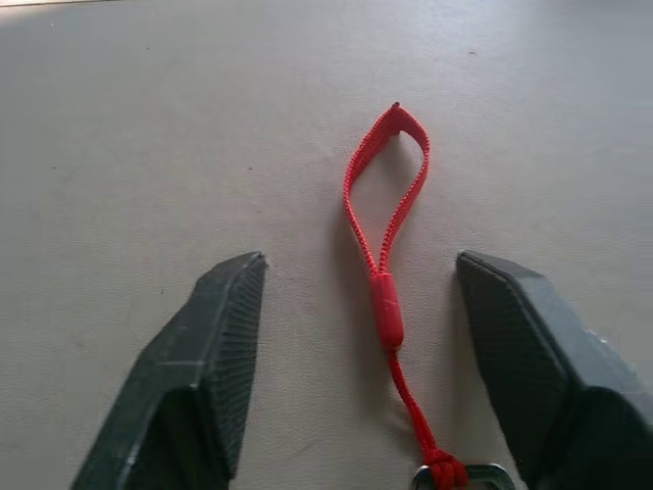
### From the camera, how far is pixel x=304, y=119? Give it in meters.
0.137

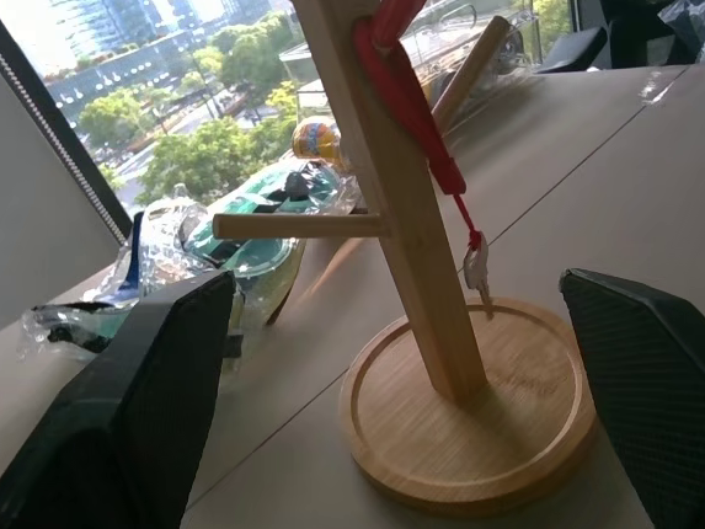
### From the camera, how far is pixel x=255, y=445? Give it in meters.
0.274

